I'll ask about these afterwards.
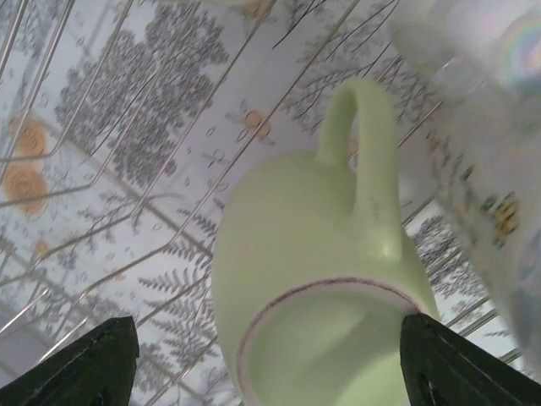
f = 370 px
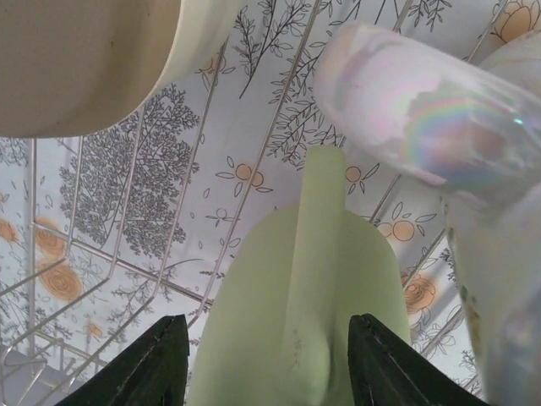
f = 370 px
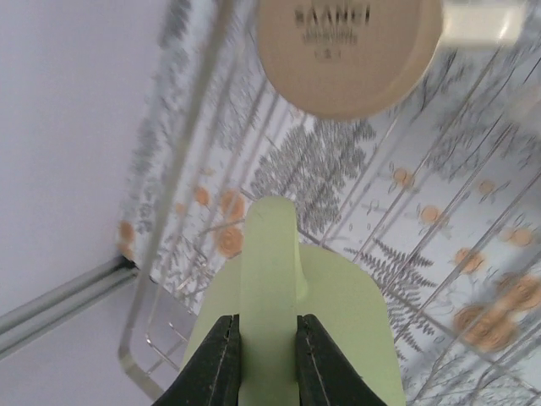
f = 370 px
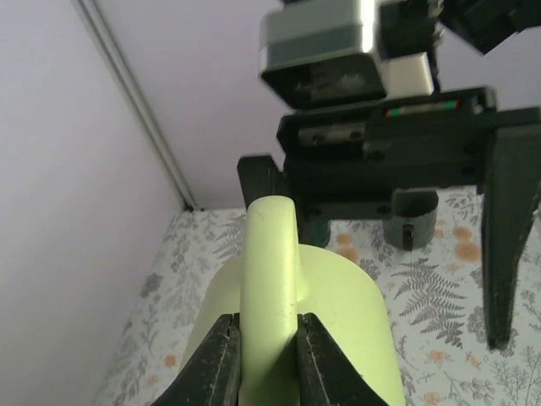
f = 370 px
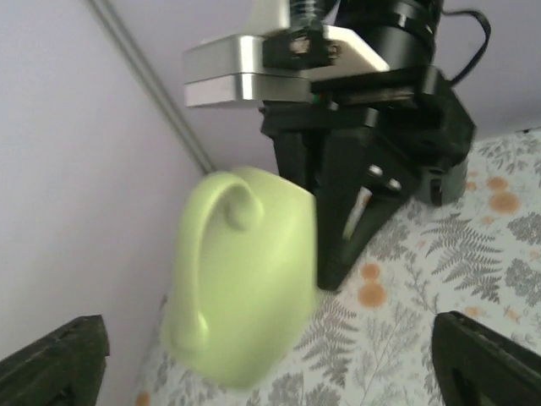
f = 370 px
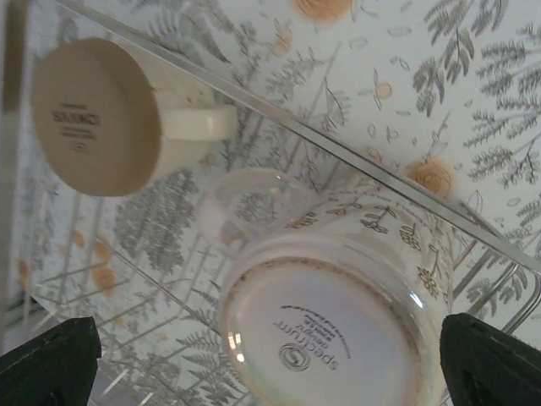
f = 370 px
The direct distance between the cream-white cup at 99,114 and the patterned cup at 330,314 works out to 15.9 centimetres.
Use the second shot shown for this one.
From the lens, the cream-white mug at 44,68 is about 8.2 centimetres away.
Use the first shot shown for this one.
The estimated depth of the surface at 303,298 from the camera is 9.0 centimetres.
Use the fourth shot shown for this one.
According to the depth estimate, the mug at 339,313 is 12.3 centimetres from the camera.
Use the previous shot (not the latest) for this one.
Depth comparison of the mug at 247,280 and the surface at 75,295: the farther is the surface at 75,295.
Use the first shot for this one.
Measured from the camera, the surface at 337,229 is 9.8 centimetres away.
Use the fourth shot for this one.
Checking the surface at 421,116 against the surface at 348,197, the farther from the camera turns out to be the surface at 348,197.
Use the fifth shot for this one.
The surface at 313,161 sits 18.7 centimetres from the camera.
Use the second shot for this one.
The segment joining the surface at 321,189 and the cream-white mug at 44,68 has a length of 8.0 centimetres.
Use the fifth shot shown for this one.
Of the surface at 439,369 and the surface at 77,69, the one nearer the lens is the surface at 439,369.
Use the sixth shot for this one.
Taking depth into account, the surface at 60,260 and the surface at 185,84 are 32.5 centimetres apart.
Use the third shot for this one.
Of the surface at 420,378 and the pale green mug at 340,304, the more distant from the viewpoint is the surface at 420,378.
